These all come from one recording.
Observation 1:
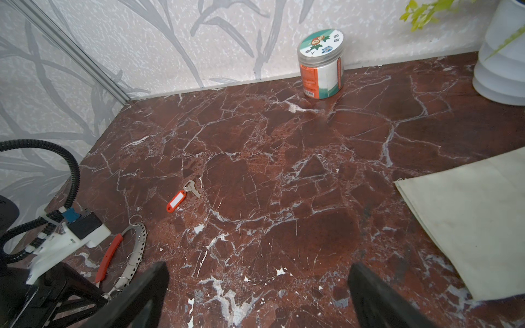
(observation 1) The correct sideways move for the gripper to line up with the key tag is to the left.
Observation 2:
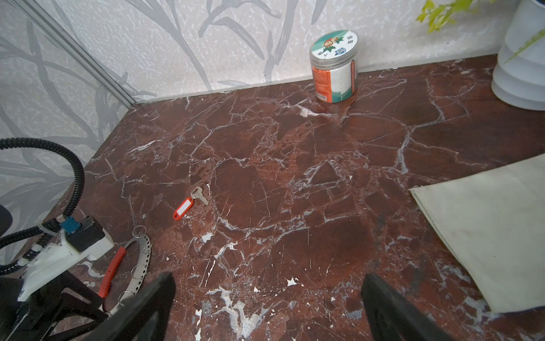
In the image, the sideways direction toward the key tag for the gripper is left.
